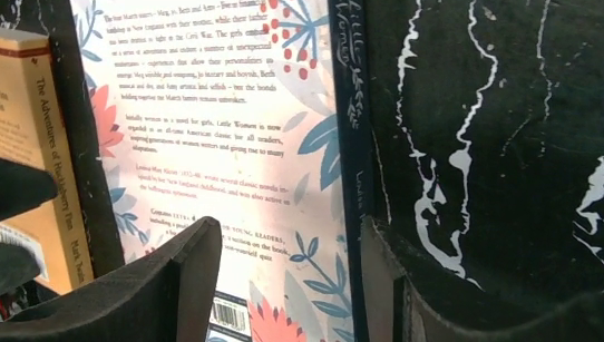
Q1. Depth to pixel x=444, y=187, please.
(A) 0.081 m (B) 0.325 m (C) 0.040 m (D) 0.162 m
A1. D

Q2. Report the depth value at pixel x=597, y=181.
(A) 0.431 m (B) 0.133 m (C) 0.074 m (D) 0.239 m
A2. B

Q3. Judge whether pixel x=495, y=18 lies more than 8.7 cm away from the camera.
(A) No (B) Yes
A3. B

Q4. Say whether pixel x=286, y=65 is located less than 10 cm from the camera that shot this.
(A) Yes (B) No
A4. B

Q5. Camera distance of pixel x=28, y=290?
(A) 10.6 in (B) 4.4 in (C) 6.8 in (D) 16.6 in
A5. D

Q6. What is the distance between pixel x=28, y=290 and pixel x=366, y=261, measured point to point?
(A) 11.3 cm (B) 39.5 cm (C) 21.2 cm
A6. B

